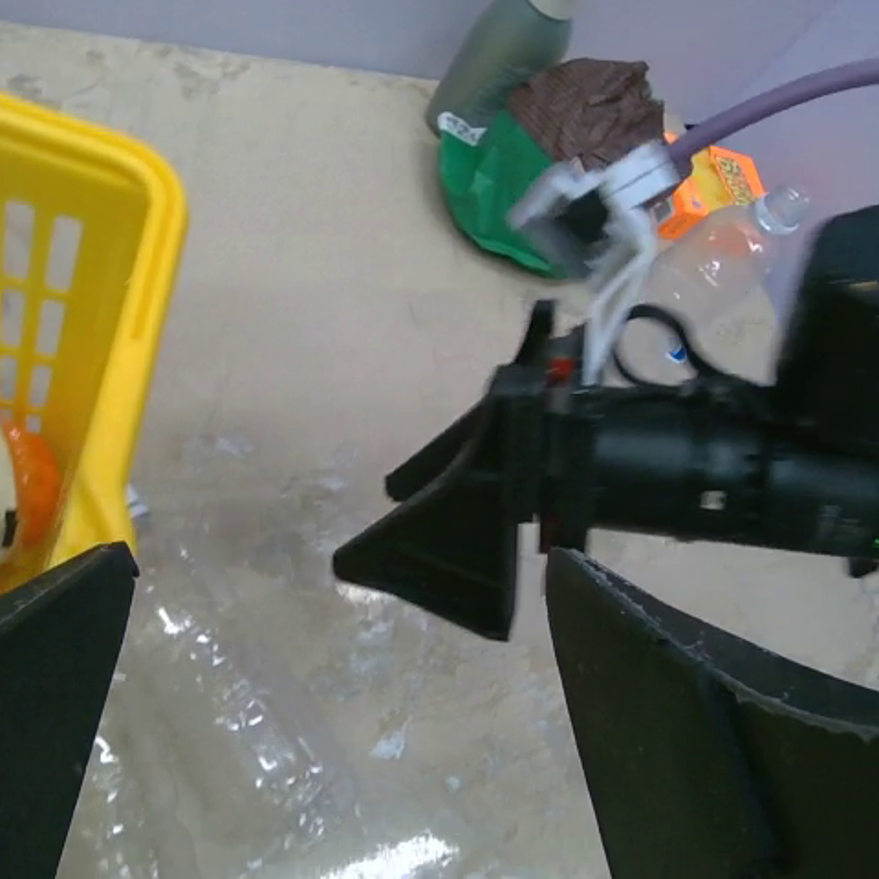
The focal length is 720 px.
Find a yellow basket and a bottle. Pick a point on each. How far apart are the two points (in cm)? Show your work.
Yellow basket: pixel (61, 358), depth ≈ 31.5 cm
Bottle: pixel (517, 37), depth ≈ 56.4 cm
Difference across the image ≈ 38.1 cm
Depth difference = 56.4 − 31.5 = 24.9 cm
Total distance = √(difference across the image² + depth difference²) = √(38.1² + 24.9²) = 45.5 cm
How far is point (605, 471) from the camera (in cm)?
25.3
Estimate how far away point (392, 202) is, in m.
0.607
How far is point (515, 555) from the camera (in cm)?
25.1
